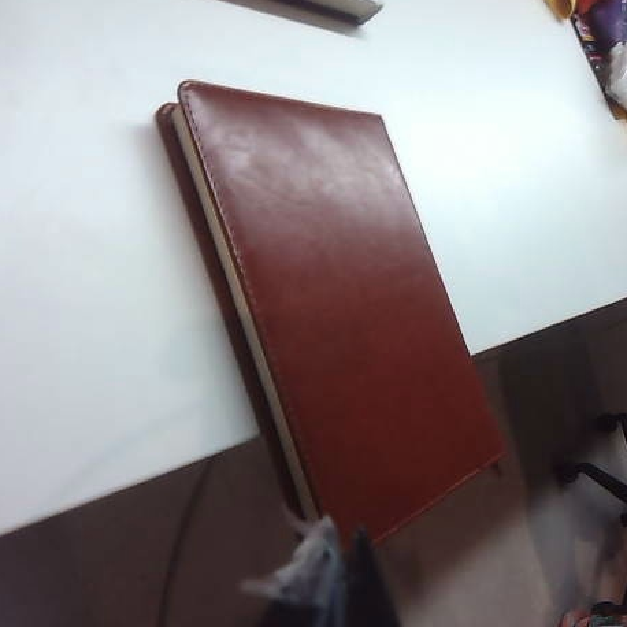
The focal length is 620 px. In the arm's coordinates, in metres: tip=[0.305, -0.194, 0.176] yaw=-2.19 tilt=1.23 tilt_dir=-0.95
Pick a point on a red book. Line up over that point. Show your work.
Red book: pixel (348, 312)
Going straight down, the gripper lands at: (26, 626)
Offset right in the picture: about 0.090 m
Offset up in the picture: about 0.141 m
Picture right, in the arm's axes = (cos(yaw), sin(yaw)) = (cos(-2.19), sin(-2.19)) = (-0.580, -0.814)
Picture up, in the arm's axes = (-sin(yaw), cos(yaw)) = (0.814, -0.580)
Move = offset right * picture right + offset up * picture up = 0.090 * (-0.580, -0.814) + 0.141 * (0.814, -0.580) = (0.063, -0.155) m
Goal = tip + move = (0.305, -0.194) + (0.063, -0.155) = (0.368, -0.349) m
Length of the move = sqrt(0.063^2 + (-0.155)^2) = 0.167 m
Lined up before moving (within 0.02 m)? 0.167 >= 0.02, so no
